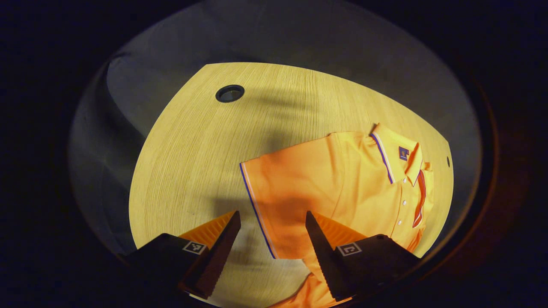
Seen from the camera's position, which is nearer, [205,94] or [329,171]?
[329,171]

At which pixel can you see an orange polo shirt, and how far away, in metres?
(342, 179), 0.169 metres

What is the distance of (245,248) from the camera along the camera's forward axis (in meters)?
0.141

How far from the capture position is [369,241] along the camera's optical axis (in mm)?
61

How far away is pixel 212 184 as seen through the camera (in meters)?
0.169

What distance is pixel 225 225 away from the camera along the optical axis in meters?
0.109

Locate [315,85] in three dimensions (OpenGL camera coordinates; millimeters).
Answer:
(83, 160, -229)

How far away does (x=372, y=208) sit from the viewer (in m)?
0.143

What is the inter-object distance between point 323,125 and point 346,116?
5.4 centimetres

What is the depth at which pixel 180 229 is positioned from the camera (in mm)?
143

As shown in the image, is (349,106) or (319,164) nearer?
(319,164)

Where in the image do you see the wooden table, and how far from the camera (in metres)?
(193, 162), 0.178 metres

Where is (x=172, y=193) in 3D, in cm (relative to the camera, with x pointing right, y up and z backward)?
(-15.6, -6.6, -16.1)

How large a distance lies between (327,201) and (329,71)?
31.5 cm

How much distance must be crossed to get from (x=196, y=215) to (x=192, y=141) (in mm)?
128

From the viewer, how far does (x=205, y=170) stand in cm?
17.4

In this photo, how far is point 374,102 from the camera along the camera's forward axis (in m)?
0.222

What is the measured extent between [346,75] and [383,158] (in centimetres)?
23.3

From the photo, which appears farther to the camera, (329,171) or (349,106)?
(349,106)
